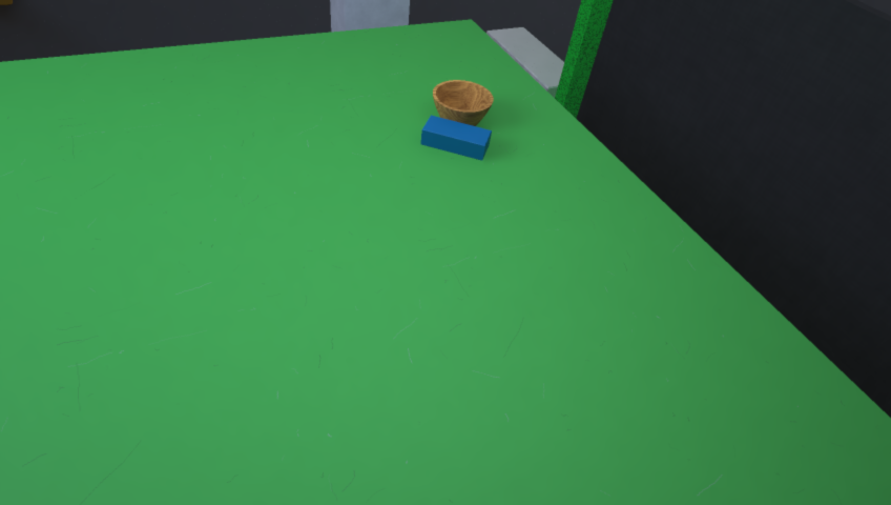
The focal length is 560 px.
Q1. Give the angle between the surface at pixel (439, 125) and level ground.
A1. 0°

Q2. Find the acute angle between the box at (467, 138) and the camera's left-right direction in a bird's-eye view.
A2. 17°

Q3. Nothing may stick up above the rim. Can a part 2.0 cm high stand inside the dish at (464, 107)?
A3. yep

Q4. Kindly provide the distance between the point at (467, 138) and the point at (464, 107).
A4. 10.4 cm

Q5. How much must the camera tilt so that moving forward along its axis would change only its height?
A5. 45°

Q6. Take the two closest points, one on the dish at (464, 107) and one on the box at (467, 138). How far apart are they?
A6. 0.8 cm

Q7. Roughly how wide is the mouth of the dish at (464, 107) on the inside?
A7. 7.1 cm

